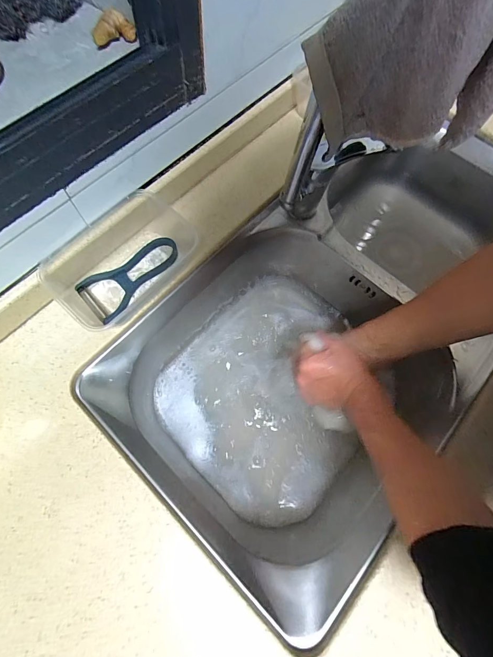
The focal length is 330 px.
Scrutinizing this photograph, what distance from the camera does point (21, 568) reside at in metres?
0.342

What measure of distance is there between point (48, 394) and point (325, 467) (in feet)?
1.350

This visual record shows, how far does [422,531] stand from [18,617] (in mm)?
389

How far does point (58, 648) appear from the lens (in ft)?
1.083

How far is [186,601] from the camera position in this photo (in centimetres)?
34.6

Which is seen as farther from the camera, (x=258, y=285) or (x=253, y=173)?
(x=258, y=285)

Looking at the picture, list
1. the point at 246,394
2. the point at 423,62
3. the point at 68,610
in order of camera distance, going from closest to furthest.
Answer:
the point at 423,62 < the point at 68,610 < the point at 246,394

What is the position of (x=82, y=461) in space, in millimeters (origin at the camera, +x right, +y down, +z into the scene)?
(-177, 140, 370)

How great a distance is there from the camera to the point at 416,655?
0.350m

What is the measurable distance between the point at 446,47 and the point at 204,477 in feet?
1.800

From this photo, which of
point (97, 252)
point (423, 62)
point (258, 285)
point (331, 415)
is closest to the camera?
point (423, 62)

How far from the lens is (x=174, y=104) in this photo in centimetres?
34.9

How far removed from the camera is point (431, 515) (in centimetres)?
36.0

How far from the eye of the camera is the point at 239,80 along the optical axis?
0.409 m

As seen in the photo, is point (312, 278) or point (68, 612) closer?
point (68, 612)

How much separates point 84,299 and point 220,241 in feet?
0.634

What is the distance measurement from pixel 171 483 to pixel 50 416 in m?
0.157

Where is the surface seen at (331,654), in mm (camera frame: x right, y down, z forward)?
(76, 294, 343)

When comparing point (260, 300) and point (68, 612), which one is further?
point (260, 300)

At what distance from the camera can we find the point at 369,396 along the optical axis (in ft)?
1.328

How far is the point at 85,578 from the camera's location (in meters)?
0.344

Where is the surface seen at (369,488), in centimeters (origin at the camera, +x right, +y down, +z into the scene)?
(14.8, 19.1, 43.8)

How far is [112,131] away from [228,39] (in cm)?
16.7
